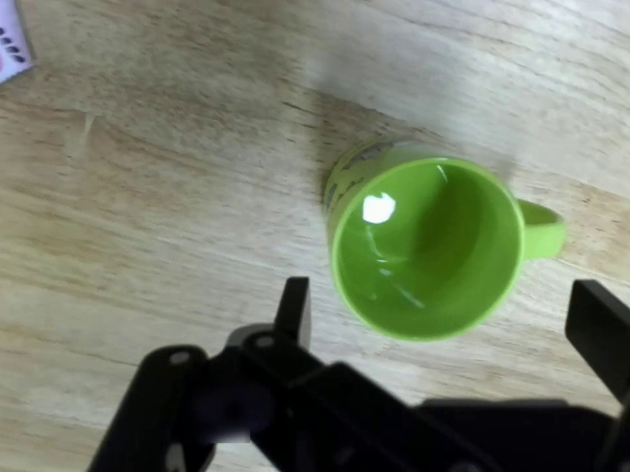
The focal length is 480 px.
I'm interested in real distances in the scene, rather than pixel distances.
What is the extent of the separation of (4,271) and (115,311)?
0.07 meters

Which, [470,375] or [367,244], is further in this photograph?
[470,375]

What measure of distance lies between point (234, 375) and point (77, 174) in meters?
0.22

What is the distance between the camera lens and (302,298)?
0.462 ft

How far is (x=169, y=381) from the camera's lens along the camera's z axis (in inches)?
4.02

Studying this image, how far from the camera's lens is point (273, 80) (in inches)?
10.69

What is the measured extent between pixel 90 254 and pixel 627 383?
28.1cm

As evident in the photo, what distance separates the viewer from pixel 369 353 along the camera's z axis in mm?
327

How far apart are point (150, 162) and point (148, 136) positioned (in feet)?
0.05

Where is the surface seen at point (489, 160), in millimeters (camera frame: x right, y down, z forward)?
(107, -46, 288)

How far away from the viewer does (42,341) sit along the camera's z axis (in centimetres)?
31.6

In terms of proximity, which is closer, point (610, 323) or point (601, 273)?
point (610, 323)

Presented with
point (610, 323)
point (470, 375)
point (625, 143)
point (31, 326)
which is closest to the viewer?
point (610, 323)

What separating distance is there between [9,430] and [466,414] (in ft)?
1.15

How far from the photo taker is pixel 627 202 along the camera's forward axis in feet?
0.98

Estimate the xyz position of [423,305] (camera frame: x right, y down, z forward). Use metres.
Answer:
(0.056, 0.036, 0.244)

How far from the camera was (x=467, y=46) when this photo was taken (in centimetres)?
26.8

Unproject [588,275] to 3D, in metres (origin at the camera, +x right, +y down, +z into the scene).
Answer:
(0.186, 0.027, 0.314)

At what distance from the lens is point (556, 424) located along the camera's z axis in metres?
0.09

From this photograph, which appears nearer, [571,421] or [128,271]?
[571,421]

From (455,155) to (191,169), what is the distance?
156mm

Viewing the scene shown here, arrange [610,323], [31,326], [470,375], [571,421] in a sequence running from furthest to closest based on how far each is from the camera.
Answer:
[470,375], [31,326], [610,323], [571,421]

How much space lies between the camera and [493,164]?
28.9cm
